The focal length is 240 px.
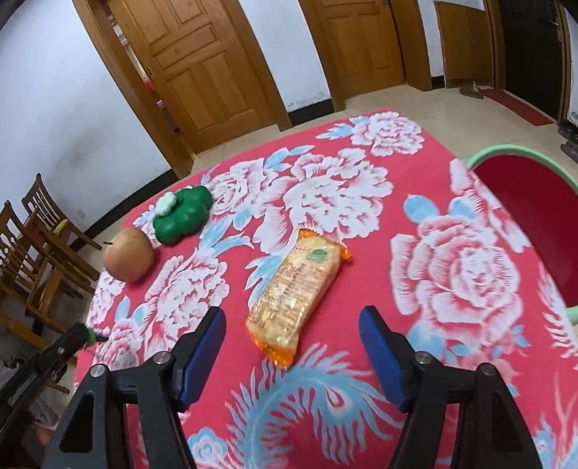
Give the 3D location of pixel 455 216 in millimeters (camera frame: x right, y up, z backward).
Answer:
(148, 18, -179)

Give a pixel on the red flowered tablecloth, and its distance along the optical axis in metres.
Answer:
(456,266), 0.153 metres

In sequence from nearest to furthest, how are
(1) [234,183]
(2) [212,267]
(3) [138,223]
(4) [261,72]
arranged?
(2) [212,267] → (1) [234,183] → (3) [138,223] → (4) [261,72]

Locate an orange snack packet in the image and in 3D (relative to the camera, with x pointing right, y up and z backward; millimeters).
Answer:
(298, 288), at (7, -38, -164)

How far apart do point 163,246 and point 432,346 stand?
32.0 cm

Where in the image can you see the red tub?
(526, 157)

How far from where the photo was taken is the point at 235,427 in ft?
0.416

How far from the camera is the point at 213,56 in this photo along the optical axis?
4.558 feet

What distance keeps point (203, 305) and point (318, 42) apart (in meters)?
1.783

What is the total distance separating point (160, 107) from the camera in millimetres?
1657

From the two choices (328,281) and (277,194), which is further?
(277,194)

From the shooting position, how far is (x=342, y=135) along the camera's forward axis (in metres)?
0.327

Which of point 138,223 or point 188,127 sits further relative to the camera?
point 188,127

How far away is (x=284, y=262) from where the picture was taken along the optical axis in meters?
0.182

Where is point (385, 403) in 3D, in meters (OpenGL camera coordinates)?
(0.059, -0.102, -0.112)

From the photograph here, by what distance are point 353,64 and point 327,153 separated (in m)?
1.925

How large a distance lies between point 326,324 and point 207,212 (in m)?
0.207

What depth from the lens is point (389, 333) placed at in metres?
0.090

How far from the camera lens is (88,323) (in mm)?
253

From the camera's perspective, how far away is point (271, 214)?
0.848 ft
